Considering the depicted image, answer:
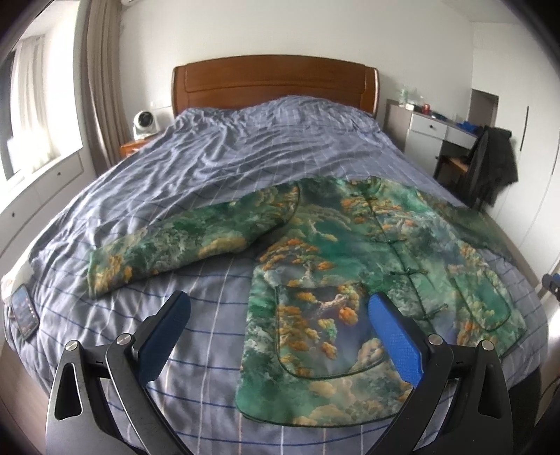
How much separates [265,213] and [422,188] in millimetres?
595

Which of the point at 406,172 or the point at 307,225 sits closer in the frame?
the point at 307,225

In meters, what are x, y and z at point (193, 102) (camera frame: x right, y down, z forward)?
(-0.747, -1.129, 1.540)

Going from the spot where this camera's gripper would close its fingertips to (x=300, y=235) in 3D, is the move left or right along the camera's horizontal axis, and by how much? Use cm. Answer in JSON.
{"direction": "right", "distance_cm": 4.1}

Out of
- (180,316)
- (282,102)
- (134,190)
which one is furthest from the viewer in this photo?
(282,102)

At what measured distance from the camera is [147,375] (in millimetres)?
58

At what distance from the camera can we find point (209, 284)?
1.071ft

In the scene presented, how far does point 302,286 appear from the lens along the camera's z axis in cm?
31.1

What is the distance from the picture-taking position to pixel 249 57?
1.359 meters

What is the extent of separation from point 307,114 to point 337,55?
32.74 inches

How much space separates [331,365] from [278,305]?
11.0 centimetres

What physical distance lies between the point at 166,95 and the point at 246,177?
1.843m

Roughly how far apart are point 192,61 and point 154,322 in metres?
2.222

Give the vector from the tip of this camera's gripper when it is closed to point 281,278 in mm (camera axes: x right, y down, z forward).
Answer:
(5, 37, 194)

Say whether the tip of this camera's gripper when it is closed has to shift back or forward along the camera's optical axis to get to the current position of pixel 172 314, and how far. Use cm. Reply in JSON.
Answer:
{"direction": "back", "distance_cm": 4.1}

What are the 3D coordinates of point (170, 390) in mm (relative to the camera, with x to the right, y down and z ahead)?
(-135, 199, 190)

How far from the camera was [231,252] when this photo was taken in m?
0.389

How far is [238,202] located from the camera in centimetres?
50.3

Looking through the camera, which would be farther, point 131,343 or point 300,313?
point 300,313

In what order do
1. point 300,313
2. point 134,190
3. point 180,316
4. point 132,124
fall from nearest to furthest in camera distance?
point 180,316 < point 300,313 < point 134,190 < point 132,124

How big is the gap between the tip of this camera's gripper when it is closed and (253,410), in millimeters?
152

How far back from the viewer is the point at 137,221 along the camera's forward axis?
437 mm

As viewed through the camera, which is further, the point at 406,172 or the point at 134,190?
the point at 406,172

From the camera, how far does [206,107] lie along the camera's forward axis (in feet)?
4.713

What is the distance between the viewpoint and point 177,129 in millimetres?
1206

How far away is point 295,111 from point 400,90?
48.14 inches

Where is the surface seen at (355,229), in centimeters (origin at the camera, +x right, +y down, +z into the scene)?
(16.3, -0.5, 43.8)
